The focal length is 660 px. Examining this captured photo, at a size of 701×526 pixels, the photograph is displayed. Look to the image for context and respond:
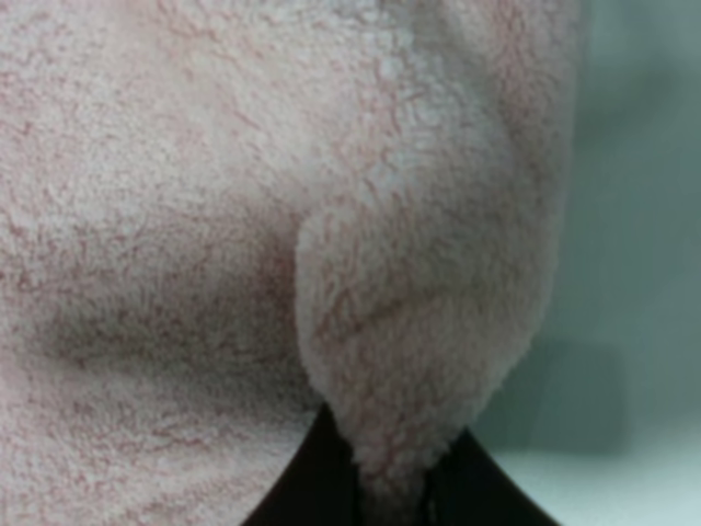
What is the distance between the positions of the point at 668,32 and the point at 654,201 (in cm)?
2.6

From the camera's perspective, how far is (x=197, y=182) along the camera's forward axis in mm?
117

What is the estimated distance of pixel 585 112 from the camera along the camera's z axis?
106 millimetres

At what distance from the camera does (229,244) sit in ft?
0.384

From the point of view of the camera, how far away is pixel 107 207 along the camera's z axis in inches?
4.63

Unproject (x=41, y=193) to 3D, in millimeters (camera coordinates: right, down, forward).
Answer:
(-55, -13, 118)

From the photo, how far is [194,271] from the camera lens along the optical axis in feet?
0.386

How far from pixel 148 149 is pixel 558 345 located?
0.079 m

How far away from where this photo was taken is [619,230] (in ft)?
0.361

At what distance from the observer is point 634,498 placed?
0.391ft

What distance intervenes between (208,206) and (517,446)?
0.069 meters

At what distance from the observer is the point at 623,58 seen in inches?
4.11

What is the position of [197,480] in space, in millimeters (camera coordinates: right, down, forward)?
(-29, 40, 125)

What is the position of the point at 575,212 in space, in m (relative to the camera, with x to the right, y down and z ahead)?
(0.036, -0.009, 0.110)

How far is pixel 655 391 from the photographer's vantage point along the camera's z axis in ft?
0.374

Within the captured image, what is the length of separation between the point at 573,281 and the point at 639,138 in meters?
0.025

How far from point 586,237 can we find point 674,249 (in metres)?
0.014
